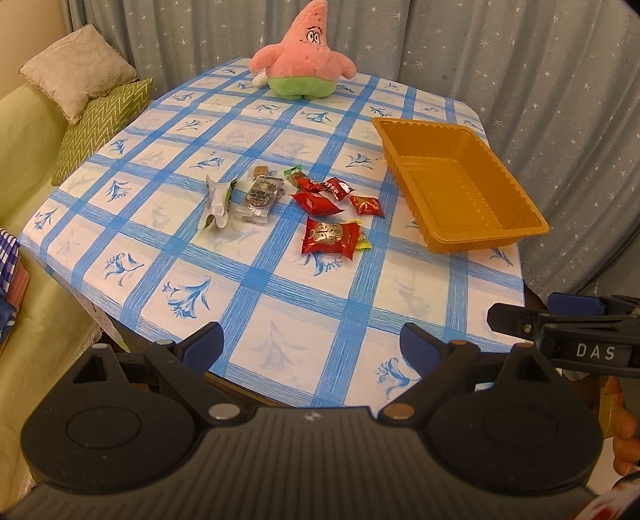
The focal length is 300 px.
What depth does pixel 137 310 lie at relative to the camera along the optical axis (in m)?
0.30

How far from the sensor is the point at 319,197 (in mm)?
384

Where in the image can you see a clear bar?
(259, 197)

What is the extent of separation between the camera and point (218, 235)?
37.2 cm

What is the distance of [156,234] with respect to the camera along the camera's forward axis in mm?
365

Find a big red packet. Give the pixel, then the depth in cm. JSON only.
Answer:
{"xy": [330, 240], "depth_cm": 34.5}

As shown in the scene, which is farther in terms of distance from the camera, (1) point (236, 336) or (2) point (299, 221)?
(2) point (299, 221)

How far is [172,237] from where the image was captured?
14.37 inches

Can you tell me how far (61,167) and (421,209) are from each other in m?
1.26

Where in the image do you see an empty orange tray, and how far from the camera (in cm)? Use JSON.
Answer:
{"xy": [480, 236], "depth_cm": 31.6}

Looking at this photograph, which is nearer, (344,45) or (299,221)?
(299,221)

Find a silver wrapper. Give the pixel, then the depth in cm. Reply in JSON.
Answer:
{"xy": [218, 202], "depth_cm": 37.7}

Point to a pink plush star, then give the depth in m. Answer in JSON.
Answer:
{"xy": [304, 60], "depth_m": 0.531}

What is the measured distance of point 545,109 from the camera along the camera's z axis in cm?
68.3

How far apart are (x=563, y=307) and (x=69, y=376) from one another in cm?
30.0

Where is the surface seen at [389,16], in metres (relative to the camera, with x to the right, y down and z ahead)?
(0.217, -0.666, 0.621)

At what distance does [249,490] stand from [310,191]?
388 millimetres

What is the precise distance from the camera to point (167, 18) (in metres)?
0.81

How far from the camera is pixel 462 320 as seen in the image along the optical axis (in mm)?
315

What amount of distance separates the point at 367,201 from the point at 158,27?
1.23m

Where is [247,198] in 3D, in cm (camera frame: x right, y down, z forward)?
(-8.6, -7.3, 38.6)

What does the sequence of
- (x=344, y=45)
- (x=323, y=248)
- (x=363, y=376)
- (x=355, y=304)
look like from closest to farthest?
(x=363, y=376), (x=355, y=304), (x=323, y=248), (x=344, y=45)

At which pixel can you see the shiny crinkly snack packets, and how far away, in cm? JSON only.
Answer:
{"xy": [320, 208], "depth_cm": 37.4}
